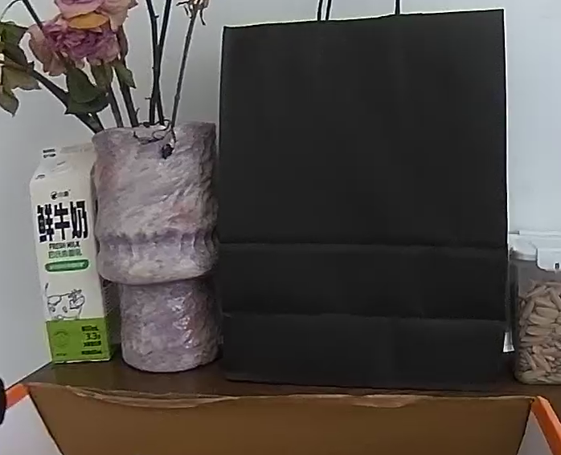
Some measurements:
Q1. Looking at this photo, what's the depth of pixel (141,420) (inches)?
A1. 13.8 inches

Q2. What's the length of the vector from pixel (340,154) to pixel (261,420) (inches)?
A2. 10.0 inches

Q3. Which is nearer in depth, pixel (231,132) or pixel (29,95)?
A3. Pixel (231,132)

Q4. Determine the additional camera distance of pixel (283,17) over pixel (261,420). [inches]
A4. 10.6 inches

